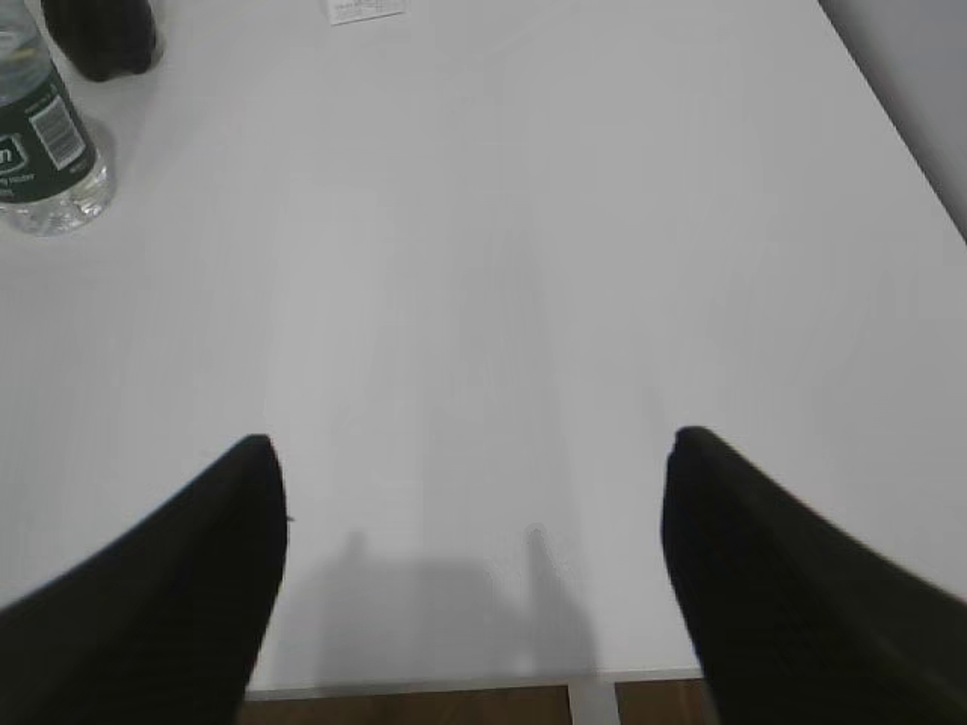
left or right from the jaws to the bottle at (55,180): left
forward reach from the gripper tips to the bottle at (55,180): 259 mm
